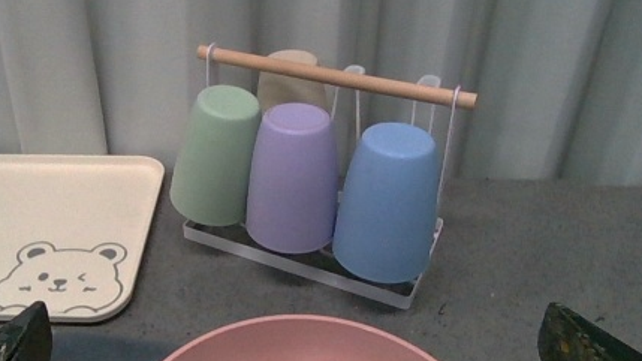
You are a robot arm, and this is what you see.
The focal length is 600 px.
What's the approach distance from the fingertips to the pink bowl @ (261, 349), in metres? around 0.188 metres
